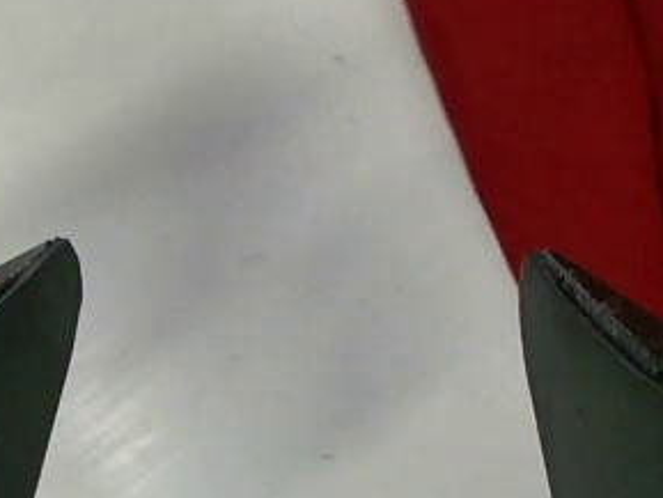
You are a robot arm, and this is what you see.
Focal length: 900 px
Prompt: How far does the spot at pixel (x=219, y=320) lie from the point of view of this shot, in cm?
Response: 31.1 cm or so.

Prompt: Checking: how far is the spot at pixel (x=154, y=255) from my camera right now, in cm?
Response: Maybe 30.1 cm.

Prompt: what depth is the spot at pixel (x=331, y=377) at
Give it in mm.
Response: Depth: 327 mm.

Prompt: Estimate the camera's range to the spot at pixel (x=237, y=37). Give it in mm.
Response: Approximately 303 mm.

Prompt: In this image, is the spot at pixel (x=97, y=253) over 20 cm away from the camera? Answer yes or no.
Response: yes

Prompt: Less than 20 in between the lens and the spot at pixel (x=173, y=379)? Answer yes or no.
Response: yes

